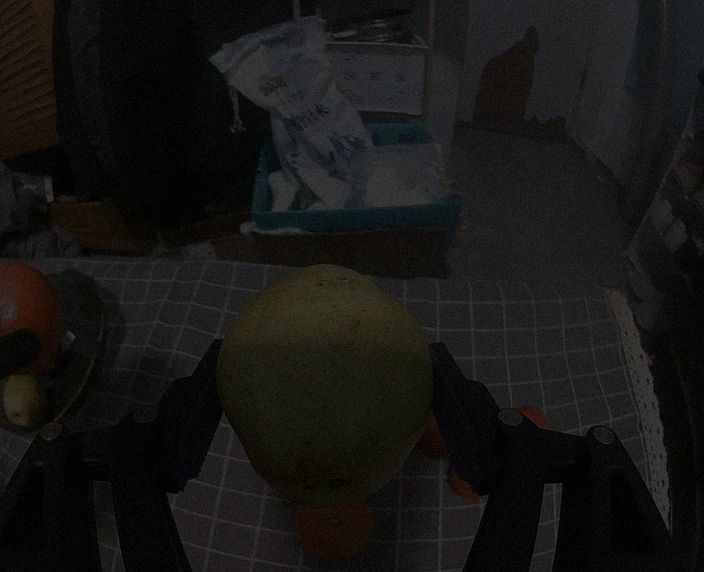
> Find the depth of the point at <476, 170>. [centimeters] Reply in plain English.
125.7 cm or so.
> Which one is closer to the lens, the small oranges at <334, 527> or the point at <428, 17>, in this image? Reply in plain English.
the small oranges at <334, 527>
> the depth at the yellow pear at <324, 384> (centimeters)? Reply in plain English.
Roughly 7.3 cm from the viewpoint.
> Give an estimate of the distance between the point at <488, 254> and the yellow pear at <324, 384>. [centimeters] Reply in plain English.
Looks like 98.6 cm.
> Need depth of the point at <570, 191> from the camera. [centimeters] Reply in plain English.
It's 121.1 cm away.
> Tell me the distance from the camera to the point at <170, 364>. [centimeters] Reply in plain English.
Maybe 32.3 cm.
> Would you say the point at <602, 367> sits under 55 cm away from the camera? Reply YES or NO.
YES
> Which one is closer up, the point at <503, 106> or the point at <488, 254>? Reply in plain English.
The nearer one is the point at <488, 254>.
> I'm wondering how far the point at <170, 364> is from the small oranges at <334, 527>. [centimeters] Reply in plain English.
Somewhere around 23.2 cm.
